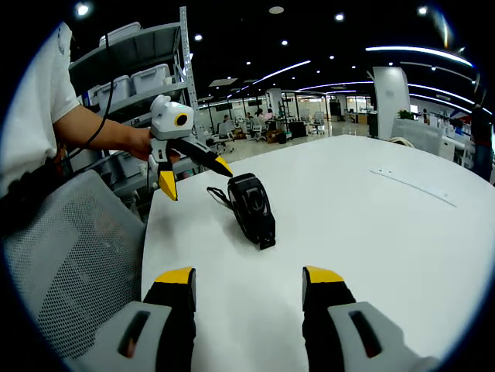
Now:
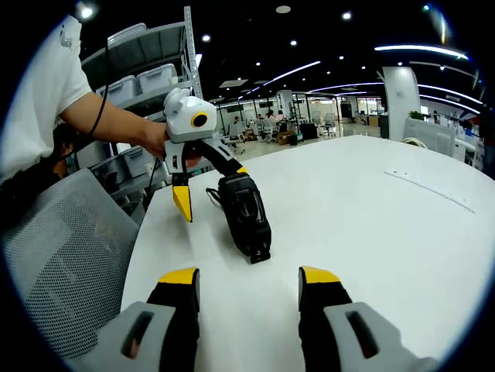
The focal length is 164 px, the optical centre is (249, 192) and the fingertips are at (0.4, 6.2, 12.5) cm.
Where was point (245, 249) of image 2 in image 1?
[254, 238]
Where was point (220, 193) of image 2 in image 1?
[231, 191]
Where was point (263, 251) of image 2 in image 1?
[269, 238]
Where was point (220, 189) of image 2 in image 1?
[230, 188]
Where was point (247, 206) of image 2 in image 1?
[256, 201]
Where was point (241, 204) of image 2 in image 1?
[252, 200]
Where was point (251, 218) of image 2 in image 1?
[260, 211]
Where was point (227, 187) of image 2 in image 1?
[237, 186]
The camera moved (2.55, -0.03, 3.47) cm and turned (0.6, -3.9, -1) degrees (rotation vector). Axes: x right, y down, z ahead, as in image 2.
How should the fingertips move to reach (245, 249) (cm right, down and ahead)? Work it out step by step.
Same point in image 1: (254, 238)
Lens distortion: small
Without the rotation = (254, 238) rotated by (-0.6, 3.9, 1) degrees = (264, 240)
Parallax in x = 264 - 245 = 19 px
Pixels from centre = 264 - 249 = 15 px
Depth = (focal length × move right - pixels from centre × move ahead) / parallax = (164 × 2.55 - 15 × 3.47) / 19 = (418.2 - 52.05) / 19 = 366.15 / 19 = 19.3 cm
Right of the camera ≈ -0.5 cm
Down from the camera ≈ 7.1 cm
Offset = (right, down, depth) - fingertips = (-0.5, 7.1, 19.3) - (0.4, 6.2, 12.5) = (-0.9, 0.9, 6.8) cm
Is that point where the fingertips would close? no
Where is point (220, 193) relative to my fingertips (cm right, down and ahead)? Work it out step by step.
Same point in image 1: (231, 191)
Lens distortion: small
Without the rotation = (231, 191) rotated by (-0.6, 3.9, 1) degrees = (242, 193)
Parallax in x = 242 - 220 = 22 px
Pixels from centre = 242 - 249 = -7 px
Depth = (focal length × move right - pixels from centre × move ahead) / parallax = (164 × 2.55 - (-7) × 3.47) / 22 = (418.2 - (-24.29)) / 22 = 442.49 / 22 = 20.1 cm
Right of the camera = (x - centre x) × depth / focal length = (220 - 249) × 20.1 / 164 = -3.6 cm
Down from the camera = (y - centre y) × depth / focal length = (193 - 192) × 20.1 / 164 = 0.1 cm
Offset = (right, down, depth) - fingertips = (-3.6, 0.1, 20.1) - (0.4, 6.2, 12.5) = (-4.0, -6.1, 7.6) cm
Is that point where the fingertips would close? no
